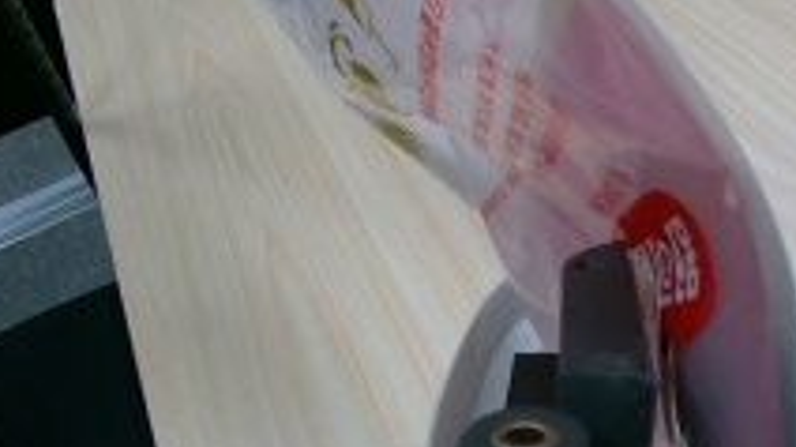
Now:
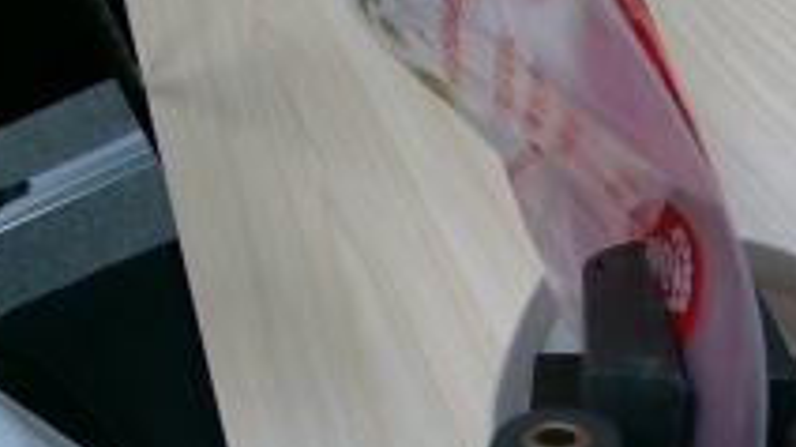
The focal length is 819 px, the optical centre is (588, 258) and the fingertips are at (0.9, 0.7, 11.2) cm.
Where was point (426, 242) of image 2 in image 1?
[371, 276]
